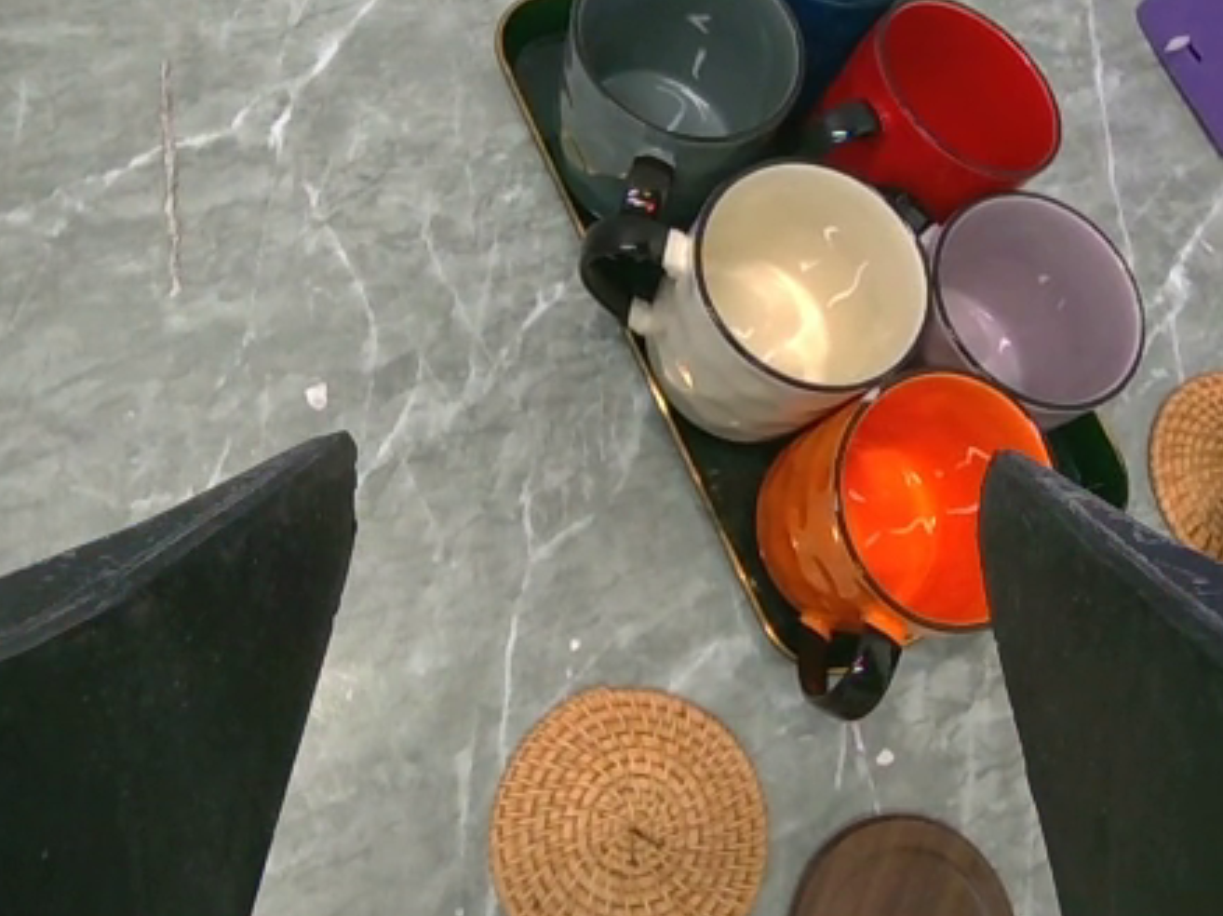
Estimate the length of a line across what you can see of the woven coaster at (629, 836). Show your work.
Actual size ≈ 9.7 cm
Edge pixels: (492, 837), (766, 837)
Apparent size = 766 − 492 = 274 px
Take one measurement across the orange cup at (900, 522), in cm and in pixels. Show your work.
Actual size ≈ 10.9 cm
Edge pixels: (793, 604), (1032, 424)
Apparent size = √((1032 − 793)² + (604 − 424)²) = 299 px
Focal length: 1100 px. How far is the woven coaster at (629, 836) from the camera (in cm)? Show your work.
Depth = focal length × actual size ÷ apparent size = 1100 × 9.7 ÷ 274 = 38.9 cm
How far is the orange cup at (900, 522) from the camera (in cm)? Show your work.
Depth = focal length × actual size ÷ apparent size = 1100 × 10.9 ÷ 299 = 40.1 cm
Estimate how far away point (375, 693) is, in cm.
38.1
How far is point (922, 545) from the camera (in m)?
0.43
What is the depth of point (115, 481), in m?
0.38
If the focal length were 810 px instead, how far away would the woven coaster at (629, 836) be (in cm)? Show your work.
Depth = focal length × actual size ÷ apparent size = 810 × 9.7 ÷ 274 = 28.7 cm
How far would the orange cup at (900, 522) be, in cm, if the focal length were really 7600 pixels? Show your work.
Depth = focal length × actual size ÷ apparent size = 7600 × 10.9 ÷ 299 = 277.1 cm
